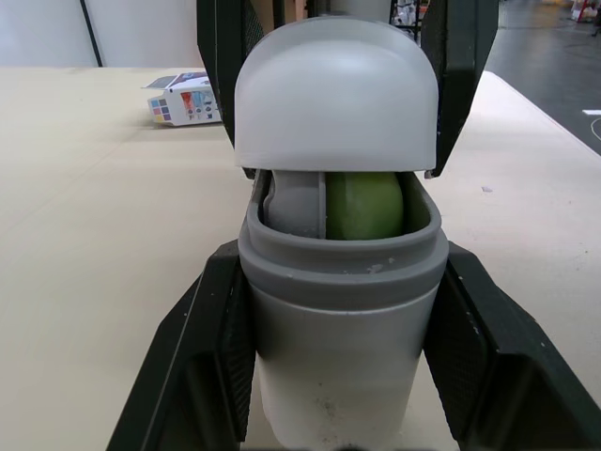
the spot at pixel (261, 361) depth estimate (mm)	84
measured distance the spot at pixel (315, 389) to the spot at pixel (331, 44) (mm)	68
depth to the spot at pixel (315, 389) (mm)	77
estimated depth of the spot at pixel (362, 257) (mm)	62
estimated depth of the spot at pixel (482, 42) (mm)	81
